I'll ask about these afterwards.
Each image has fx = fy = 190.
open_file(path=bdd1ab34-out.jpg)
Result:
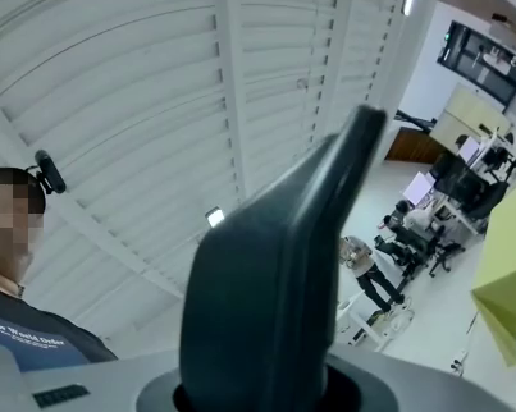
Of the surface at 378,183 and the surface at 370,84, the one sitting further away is the surface at 378,183.
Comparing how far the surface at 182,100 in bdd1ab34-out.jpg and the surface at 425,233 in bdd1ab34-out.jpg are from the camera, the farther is the surface at 425,233 in bdd1ab34-out.jpg.
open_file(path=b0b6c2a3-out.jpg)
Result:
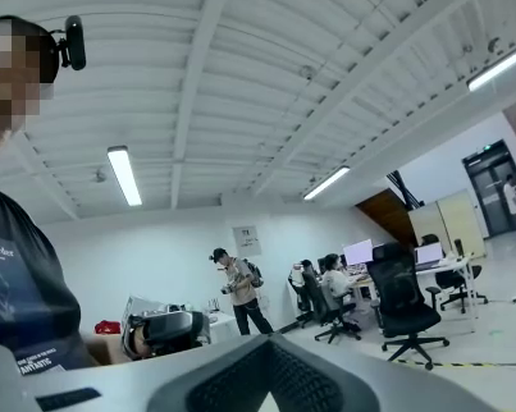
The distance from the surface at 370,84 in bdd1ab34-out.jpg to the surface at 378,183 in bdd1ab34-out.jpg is 283 centimetres.
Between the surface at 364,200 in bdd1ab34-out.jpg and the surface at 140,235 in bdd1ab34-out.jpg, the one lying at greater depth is the surface at 364,200 in bdd1ab34-out.jpg.
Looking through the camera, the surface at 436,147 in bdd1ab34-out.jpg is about 528 centimetres away.
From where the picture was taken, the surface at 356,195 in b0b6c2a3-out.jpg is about 487 centimetres away.
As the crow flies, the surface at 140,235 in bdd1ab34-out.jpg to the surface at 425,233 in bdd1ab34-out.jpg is 392 centimetres.
